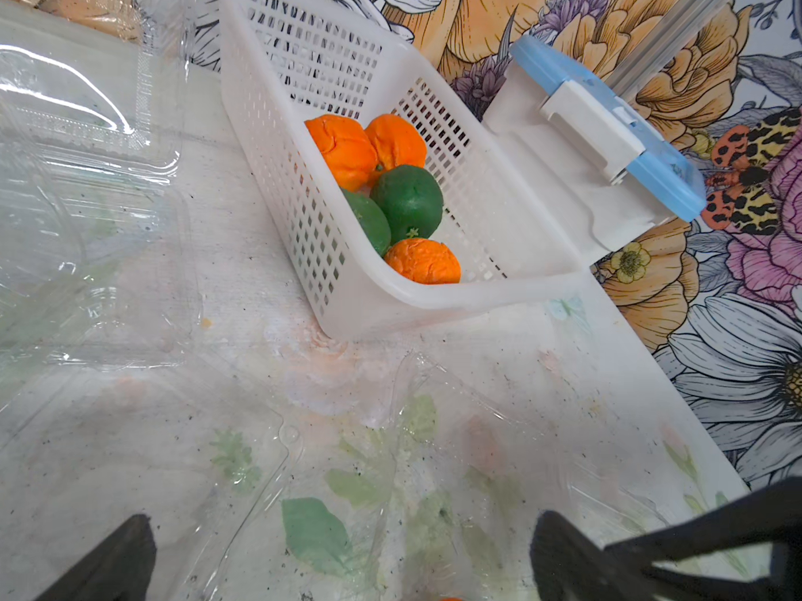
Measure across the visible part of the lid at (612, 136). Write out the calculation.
Actual span ≈ 23.2 cm
Opposite edges: (514, 43), (697, 215)
Span in pixels = √((697 − 514)² + (215 − 43)²) = 251 px
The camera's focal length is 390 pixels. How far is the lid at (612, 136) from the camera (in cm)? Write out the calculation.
Depth = focal length × actual span ÷ span in pixels = 390 × 23.2 ÷ 251 = 36.0 cm
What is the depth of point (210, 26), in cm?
41.6
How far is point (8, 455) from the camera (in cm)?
16.3
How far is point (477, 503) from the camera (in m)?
0.265
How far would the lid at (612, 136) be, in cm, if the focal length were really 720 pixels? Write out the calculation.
Depth = focal length × actual span ÷ span in pixels = 720 × 23.2 ÷ 251 = 66.5 cm
